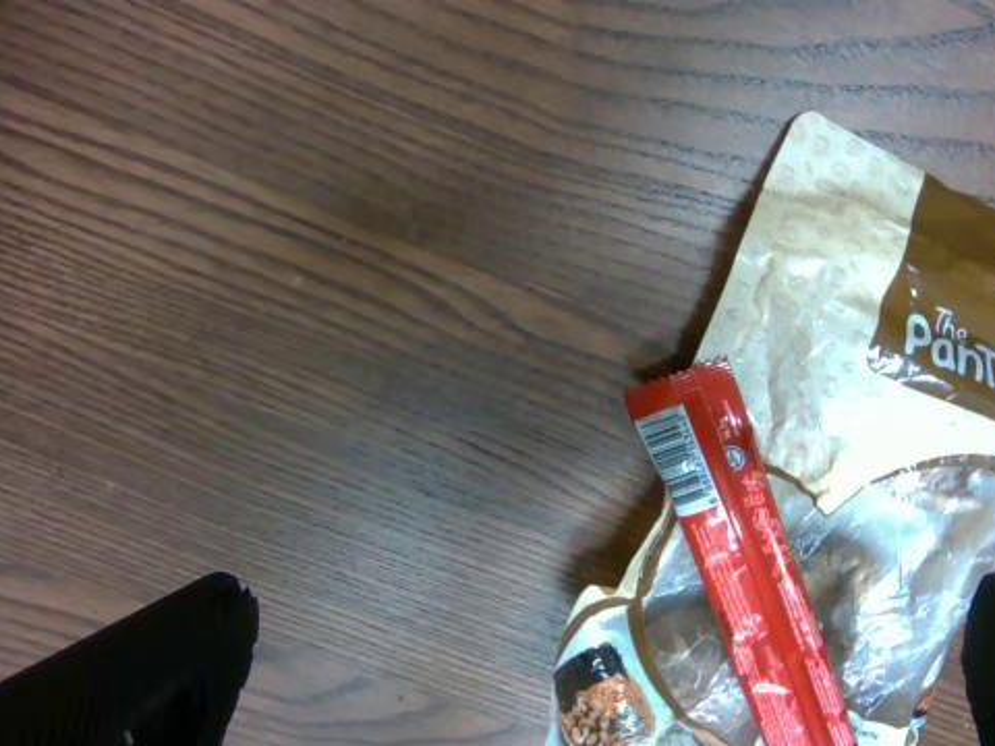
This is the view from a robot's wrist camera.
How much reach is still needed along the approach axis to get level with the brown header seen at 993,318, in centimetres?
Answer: 11.0 centimetres
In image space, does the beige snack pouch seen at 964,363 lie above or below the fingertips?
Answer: above
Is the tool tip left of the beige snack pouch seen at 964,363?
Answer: yes
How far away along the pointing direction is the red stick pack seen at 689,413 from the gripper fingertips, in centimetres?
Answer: 10.6 centimetres
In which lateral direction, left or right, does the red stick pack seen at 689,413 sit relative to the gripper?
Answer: right
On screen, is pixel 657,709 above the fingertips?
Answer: no
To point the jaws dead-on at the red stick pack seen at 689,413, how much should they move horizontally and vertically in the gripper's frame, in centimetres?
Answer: right 2.8 centimetres; down 2.7 centimetres
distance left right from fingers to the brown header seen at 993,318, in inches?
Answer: right 4.5 inches
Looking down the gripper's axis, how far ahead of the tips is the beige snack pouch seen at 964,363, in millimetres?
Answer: 103 millimetres
